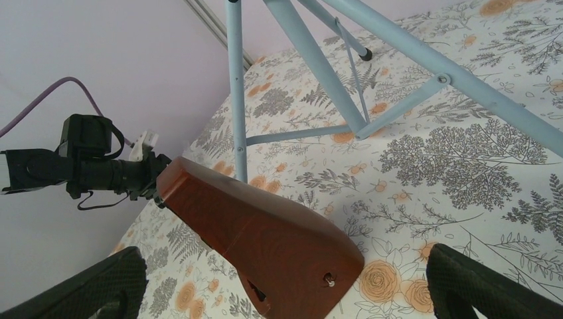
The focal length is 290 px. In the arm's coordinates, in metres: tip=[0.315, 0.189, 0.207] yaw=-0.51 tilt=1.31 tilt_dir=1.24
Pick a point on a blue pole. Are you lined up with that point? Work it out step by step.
Blue pole: at (493, 98)
Where the gripper would land if lowered vertically: below the image
Error right in the image ≈ 0.109 m
Error up in the image ≈ 0.129 m
Image right, in the arm's axes = (cos(yaw), sin(yaw)) = (cos(-0.51), sin(-0.51)) = (0.873, -0.488)
Image up, in the arm's axes = (-sin(yaw), cos(yaw)) = (0.488, 0.873)
Move = error right × image right + error up × image up = 0.109 × (0.873, -0.488) + 0.129 × (0.488, 0.873) = (0.158, 0.059) m
Target = tip + move = (0.315, 0.189) + (0.158, 0.059) = (0.473, 0.248) m
Length of the move = √(0.158² + 0.059²) = 0.169 m
Lined up (within 0.02 m)? 0.169 ≥ 0.02, so no
